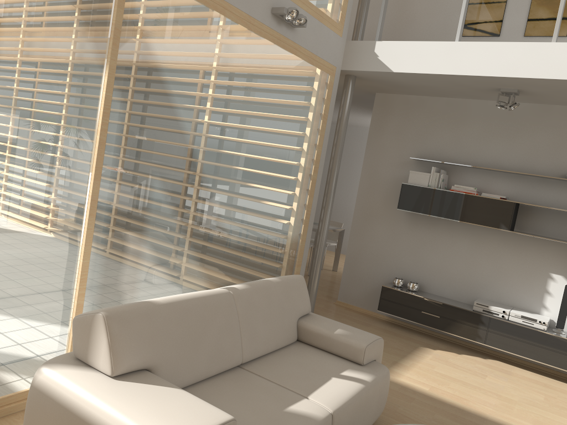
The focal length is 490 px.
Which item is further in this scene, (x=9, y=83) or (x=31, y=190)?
(x=31, y=190)

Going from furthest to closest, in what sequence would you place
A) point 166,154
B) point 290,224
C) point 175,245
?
point 290,224 > point 175,245 > point 166,154

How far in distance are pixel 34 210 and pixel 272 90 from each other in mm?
2238

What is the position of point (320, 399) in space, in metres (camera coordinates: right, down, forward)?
(0.20, 1.00, 2.63)

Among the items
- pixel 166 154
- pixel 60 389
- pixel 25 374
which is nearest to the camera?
pixel 60 389

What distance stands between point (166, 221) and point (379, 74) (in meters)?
2.82

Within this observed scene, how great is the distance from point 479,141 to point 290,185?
7.40ft

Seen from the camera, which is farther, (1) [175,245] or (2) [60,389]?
(1) [175,245]

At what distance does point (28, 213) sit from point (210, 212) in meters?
1.43

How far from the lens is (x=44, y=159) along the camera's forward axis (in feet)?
8.64

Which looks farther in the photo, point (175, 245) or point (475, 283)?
point (475, 283)

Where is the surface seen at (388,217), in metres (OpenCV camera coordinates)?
(1.28, 0.06, 5.95)

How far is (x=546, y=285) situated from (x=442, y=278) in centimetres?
105

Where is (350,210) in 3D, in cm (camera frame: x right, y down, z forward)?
(141, -5, 1037)

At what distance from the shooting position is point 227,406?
7.76 feet

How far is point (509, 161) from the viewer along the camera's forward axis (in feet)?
17.2

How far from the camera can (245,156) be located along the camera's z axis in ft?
13.3

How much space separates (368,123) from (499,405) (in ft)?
20.6

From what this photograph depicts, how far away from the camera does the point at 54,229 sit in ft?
9.07

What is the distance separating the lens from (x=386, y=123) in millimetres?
5985

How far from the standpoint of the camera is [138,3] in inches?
114

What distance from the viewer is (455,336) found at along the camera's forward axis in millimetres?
5517

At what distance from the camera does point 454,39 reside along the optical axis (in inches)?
219
